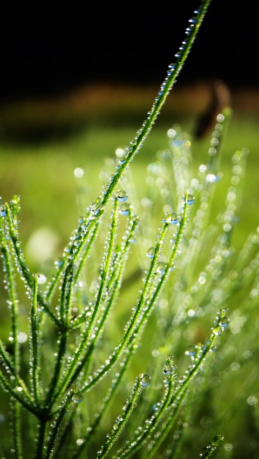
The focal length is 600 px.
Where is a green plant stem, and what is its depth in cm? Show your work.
Location: (96, 306)
Edge pixels: (57, 395), (117, 201)
Size in pixels = sqrt((117 - 57)^2 + (395 - 201)^2) = 203 px
Actual size ≈ 6.0 cm
Depth = focal length * actual size / size in pixels = 600 * 6.0 / 203 = 17.7 cm
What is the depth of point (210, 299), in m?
0.24
